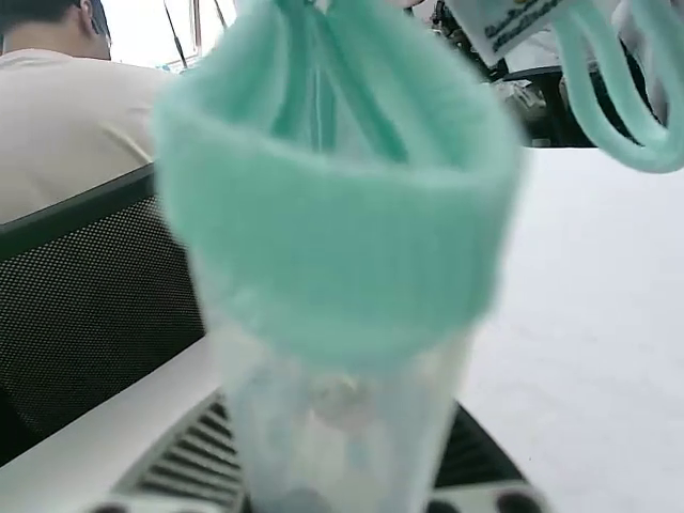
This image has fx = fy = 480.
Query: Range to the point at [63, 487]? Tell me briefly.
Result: Approximately 14.9 inches.
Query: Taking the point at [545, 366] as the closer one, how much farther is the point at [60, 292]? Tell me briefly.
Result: 9.1 inches.
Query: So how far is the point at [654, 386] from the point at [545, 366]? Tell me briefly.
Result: Looks like 2.3 inches.
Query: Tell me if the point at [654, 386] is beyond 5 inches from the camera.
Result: Yes.
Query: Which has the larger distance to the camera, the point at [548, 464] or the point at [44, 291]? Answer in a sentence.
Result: The point at [44, 291] is the more distant one.
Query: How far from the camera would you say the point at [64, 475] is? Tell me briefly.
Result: Estimated at 15.4 inches.
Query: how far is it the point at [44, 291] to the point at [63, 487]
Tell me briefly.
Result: Somewhere around 8.9 inches.
